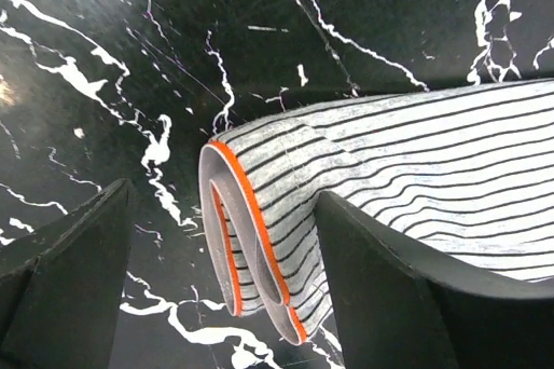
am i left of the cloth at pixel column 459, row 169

yep

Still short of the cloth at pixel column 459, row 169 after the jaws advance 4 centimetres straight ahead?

nope

